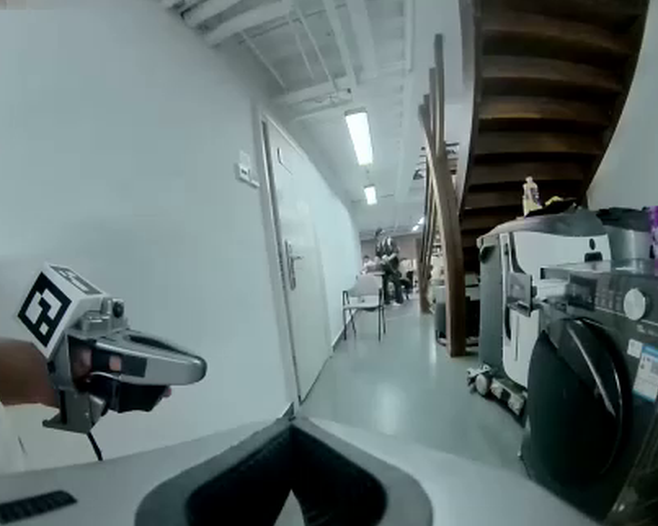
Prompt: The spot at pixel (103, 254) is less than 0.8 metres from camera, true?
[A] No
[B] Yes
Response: [B] Yes

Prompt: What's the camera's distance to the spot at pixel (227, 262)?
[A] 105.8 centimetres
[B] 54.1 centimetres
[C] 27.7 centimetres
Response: [A] 105.8 centimetres

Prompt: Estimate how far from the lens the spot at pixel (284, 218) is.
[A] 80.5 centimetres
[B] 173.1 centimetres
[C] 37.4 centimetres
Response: [B] 173.1 centimetres

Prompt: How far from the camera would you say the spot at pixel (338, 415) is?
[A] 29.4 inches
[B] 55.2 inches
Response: [B] 55.2 inches

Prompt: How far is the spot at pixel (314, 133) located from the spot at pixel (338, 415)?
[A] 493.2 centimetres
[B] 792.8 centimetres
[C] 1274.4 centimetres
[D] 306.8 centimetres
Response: [D] 306.8 centimetres

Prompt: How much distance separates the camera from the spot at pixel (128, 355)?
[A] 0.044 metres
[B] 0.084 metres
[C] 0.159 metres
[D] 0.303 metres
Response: [C] 0.159 metres

